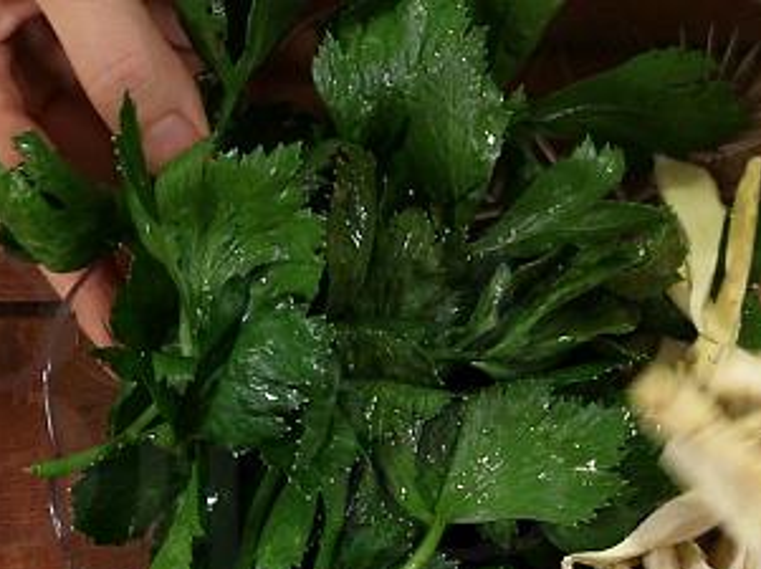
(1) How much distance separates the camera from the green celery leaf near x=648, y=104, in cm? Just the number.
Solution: 54.3
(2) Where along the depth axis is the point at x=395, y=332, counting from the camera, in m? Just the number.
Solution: 0.505
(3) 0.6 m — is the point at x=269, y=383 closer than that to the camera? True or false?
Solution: True.
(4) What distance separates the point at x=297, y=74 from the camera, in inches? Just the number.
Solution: 22.2
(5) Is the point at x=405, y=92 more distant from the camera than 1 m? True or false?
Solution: False.
